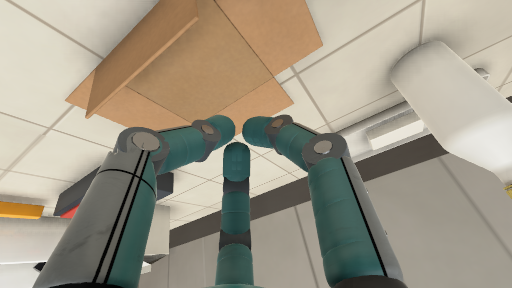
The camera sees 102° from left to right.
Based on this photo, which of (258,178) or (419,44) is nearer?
(419,44)

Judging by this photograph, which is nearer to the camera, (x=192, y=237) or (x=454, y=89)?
(x=454, y=89)

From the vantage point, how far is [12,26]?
0.578 feet

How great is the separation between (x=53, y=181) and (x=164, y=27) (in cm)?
41.4

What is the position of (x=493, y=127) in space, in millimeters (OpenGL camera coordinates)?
(234, 16, -206)

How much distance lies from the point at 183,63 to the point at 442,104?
0.969ft

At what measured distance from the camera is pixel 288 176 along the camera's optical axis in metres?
0.583

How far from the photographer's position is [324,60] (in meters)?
0.267

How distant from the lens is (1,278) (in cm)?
74.0

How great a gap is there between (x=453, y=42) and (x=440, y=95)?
105mm

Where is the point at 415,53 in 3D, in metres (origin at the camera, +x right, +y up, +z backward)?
(0.205, 0.117, -0.269)

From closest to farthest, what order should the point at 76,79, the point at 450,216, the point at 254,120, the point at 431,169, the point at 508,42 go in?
the point at 254,120 → the point at 76,79 → the point at 508,42 → the point at 450,216 → the point at 431,169

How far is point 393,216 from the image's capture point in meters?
0.523

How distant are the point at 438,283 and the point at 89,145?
71.3 cm

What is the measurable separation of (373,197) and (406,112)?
257 millimetres

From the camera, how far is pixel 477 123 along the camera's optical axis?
212 mm

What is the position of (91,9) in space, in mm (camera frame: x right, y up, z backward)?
(-139, 113, -176)

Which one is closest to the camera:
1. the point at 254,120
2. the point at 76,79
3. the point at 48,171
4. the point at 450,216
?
the point at 254,120

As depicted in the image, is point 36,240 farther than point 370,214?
Yes

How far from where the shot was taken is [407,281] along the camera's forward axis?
467 millimetres

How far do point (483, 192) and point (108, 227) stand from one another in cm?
67.0

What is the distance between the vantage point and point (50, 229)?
50.1 centimetres

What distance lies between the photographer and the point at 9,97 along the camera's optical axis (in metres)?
0.230
